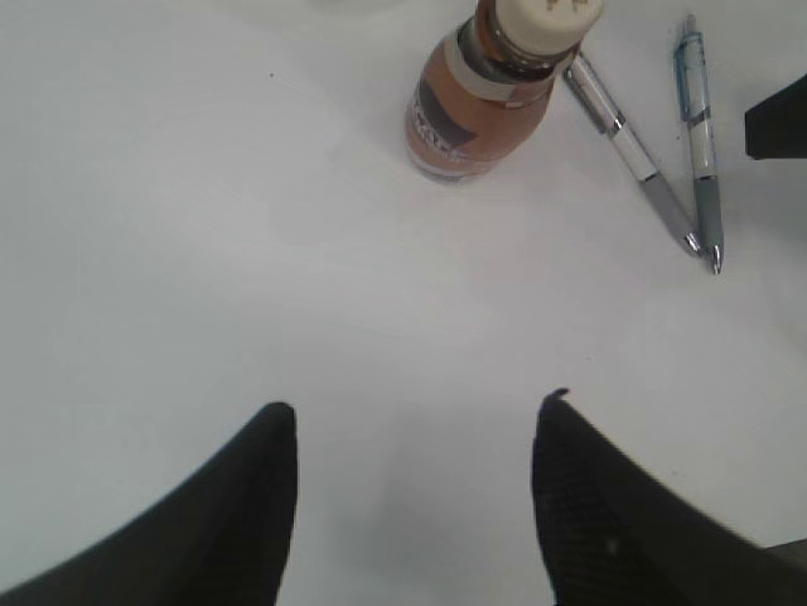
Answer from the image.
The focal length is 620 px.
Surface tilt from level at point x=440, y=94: 77°
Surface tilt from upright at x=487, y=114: 16°
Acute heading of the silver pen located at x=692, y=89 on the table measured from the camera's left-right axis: 83°
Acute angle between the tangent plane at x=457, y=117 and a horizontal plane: 76°
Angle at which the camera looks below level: 84°
